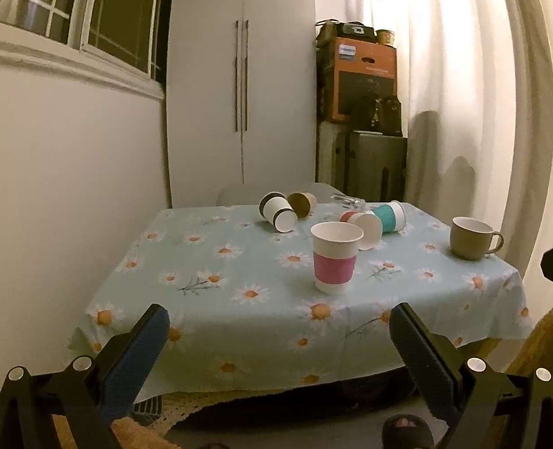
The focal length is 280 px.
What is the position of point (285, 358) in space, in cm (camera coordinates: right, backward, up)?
(1.2, -36.2, -19.2)

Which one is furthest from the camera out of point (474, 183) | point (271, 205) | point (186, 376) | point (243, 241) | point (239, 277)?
point (474, 183)

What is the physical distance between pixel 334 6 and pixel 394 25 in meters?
0.602

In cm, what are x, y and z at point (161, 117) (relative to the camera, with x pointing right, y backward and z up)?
(-77.1, -163.1, 71.5)

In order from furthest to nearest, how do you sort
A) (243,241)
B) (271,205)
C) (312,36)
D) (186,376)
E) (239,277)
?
(312,36) → (271,205) → (243,241) → (239,277) → (186,376)

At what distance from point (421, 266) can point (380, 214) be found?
0.538 ft

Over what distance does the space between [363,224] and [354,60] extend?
52.74 inches

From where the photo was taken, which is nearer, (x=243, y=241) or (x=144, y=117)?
(x=243, y=241)

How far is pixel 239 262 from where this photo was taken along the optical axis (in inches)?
19.08

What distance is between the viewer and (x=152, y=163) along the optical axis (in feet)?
4.996

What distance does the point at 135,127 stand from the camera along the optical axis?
3.976 ft

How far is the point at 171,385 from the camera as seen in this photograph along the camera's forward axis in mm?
353

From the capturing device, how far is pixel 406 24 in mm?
1166

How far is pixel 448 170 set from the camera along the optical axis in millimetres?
1107

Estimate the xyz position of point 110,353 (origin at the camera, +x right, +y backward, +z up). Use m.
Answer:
(-0.054, -0.070, -0.041)

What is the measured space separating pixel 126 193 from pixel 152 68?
2.819 feet

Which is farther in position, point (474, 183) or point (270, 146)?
point (270, 146)

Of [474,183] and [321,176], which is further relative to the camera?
[321,176]

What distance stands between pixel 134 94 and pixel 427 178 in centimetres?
152.9

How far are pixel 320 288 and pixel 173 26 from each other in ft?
6.337

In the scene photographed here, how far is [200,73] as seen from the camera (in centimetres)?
157.6

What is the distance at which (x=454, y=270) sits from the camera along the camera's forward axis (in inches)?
17.10

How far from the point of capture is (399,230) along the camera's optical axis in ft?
1.979
